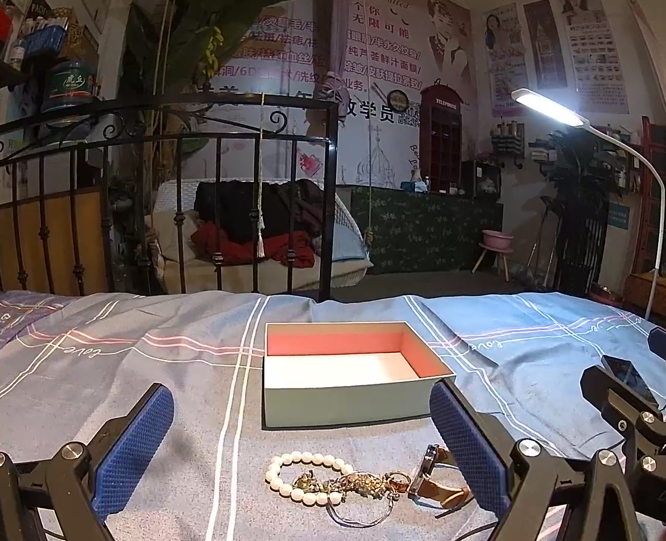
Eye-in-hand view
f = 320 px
**Question:** Compute the depth of the spot at pixel x=525, y=181 in camera coordinates. (in millimeters)
**Answer:** 2878 millimetres

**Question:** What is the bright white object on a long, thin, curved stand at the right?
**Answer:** It is a lamp that is switched on.

**Question:** Guess how far the spot at pixel x=346, y=318 is from the lens. (in millimeters)
**Answer:** 549 millimetres

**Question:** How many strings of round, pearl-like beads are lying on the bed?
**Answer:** There is one string of pearl-like beads on the bed.

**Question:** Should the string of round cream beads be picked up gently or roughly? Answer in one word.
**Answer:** Gently

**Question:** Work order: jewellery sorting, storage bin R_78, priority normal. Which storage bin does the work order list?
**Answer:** The work order lists storage bin R_78.

**Question:** What distance separates the open pale box located at x=346, y=399 from the camera, in millimeters?
**Answer:** 284 millimetres

